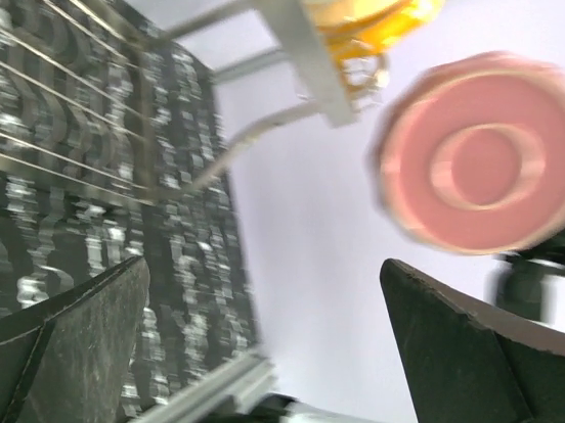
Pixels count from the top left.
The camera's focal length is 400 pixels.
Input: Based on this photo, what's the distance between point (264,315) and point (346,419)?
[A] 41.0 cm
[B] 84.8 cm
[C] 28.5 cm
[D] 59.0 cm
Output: [A]
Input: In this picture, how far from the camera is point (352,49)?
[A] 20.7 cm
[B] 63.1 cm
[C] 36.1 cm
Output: [C]
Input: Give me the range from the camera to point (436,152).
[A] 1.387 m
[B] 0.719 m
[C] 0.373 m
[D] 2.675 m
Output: [C]
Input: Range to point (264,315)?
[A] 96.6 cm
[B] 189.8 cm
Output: [A]
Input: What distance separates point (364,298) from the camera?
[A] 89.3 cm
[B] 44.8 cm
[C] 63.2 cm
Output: [A]
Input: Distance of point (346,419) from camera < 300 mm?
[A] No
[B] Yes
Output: [A]
